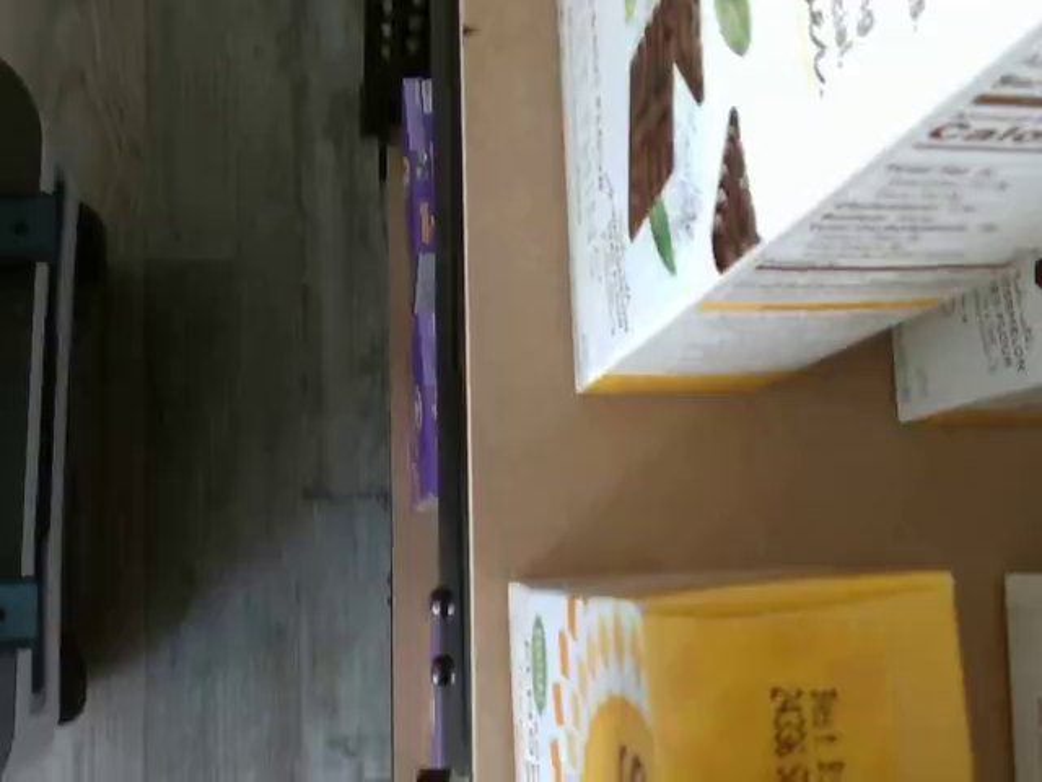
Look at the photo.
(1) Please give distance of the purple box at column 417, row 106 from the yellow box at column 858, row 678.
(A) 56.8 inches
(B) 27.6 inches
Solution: B
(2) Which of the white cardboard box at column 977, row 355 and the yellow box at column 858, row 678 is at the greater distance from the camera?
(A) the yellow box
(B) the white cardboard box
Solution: B
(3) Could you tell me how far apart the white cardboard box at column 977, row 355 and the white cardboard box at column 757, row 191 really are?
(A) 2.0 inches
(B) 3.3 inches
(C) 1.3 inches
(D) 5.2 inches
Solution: D
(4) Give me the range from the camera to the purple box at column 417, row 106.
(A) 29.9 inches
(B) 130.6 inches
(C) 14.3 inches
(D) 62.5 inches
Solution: A
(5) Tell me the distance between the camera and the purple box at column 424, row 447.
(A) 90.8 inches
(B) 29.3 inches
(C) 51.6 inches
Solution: B
